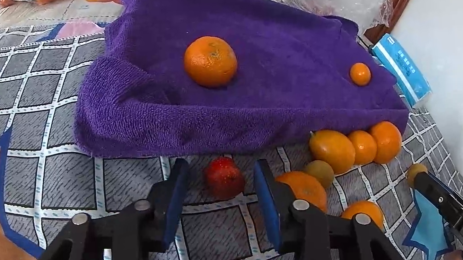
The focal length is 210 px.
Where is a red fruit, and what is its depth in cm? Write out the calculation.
Pixel: (225, 181)
Opposite edges: (208, 187), (239, 169)
Span in pixels = √((239 − 208)² + (187 − 169)²) = 36 px
Physical span ≈ 2.0 cm
Distance from the camera = focal length × physical span ÷ span in pixels = 210 × 2.0 ÷ 36 = 11.7 cm
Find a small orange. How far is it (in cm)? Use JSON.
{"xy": [306, 188], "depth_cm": 10.7}
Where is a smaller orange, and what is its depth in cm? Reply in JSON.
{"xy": [360, 74], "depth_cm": 24.5}
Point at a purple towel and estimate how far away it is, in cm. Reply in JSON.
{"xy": [138, 106], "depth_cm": 10.0}
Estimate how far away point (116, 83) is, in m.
0.100
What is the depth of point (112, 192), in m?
0.102
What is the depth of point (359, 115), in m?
0.158
